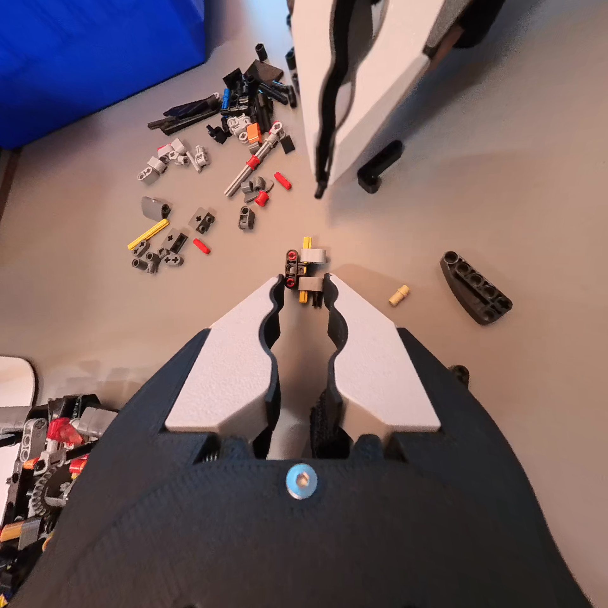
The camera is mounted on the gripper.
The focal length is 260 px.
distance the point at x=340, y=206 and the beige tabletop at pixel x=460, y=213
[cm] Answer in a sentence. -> The Euclidean distance from the point at x=340, y=206 to the beige tabletop at pixel x=460, y=213 measures 6.8 cm.
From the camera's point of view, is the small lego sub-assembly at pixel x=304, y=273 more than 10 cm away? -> yes
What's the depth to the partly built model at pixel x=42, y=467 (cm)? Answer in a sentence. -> The distance from the camera to the partly built model at pixel x=42, y=467 is 12.3 cm.
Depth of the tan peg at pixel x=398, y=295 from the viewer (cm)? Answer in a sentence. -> The depth of the tan peg at pixel x=398, y=295 is 13.7 cm.
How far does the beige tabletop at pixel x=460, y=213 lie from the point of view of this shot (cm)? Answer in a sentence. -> In this image, the depth of the beige tabletop at pixel x=460, y=213 is roughly 14.1 cm.
